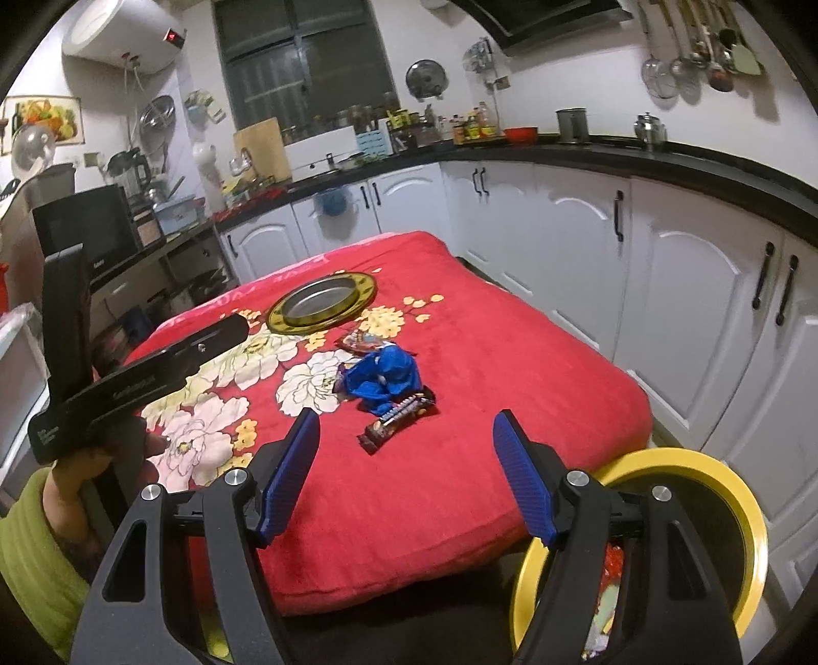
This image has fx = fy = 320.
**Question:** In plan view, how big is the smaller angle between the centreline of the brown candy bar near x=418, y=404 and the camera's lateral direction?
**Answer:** about 36 degrees

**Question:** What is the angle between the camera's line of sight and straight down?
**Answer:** about 55 degrees

